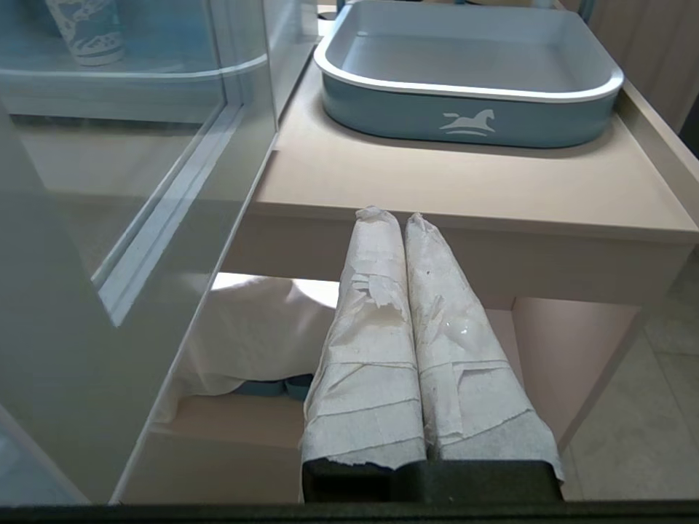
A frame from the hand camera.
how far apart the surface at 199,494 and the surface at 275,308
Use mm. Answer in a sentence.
The straight-line distance between the surface at 199,494 and the surface at 275,308 is 496 millimeters.

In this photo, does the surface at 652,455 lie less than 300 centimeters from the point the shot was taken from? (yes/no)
yes

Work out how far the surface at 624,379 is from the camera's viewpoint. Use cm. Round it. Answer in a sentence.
Seen from the camera, the surface at 624,379 lies at a depth of 130 centimeters.

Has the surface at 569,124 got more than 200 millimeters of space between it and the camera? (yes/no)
yes

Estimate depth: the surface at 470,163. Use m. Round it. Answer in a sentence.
From where the picture was taken, the surface at 470,163 is about 0.47 meters away.

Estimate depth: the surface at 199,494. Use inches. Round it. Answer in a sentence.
From the viewpoint of this photo, the surface at 199,494 is 37 inches away.

